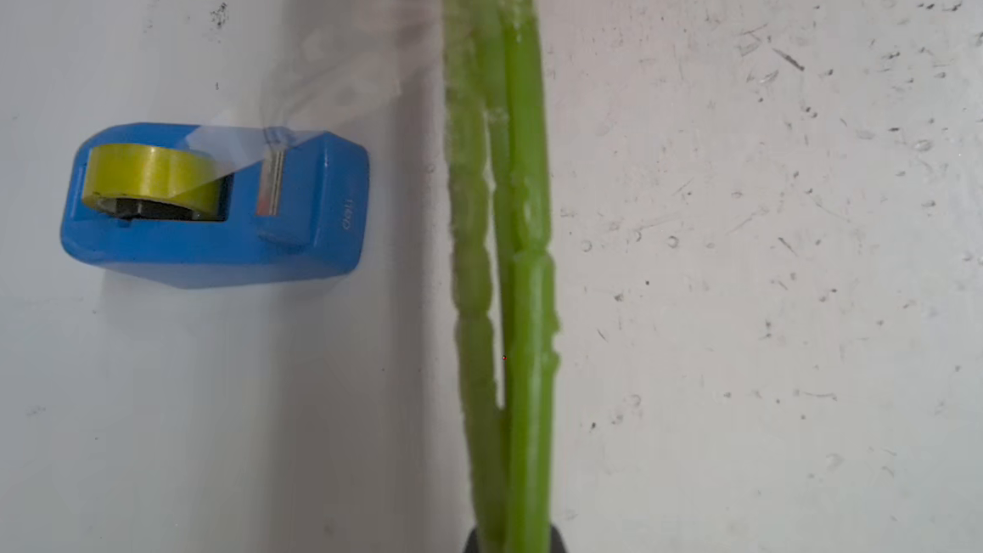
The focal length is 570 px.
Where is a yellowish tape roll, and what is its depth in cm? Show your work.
Location: (160, 183)
Edge pixels: (149, 219), (156, 147)
Span in pixels = √((156 − 149)² + (219 − 147)²) = 72 px
Actual span ≈ 2.7 cm
Distance = focal length × actual span ÷ span in pixels = 570 × 2.7 ÷ 72 = 21.4 cm
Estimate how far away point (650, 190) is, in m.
0.196
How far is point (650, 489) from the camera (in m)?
0.177
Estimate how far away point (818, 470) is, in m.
0.162
